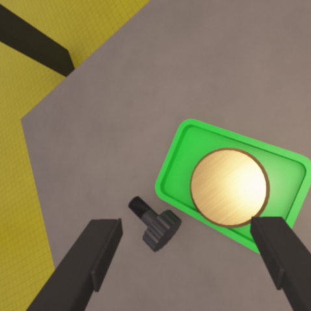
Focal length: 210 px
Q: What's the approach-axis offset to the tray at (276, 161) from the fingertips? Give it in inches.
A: Roughly 5.2 in.
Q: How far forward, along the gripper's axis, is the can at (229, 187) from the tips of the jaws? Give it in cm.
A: Roughly 10.7 cm.
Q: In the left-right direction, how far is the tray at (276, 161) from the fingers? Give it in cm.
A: Right by 10.3 cm.
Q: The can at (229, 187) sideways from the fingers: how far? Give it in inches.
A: Right by 1.8 in.
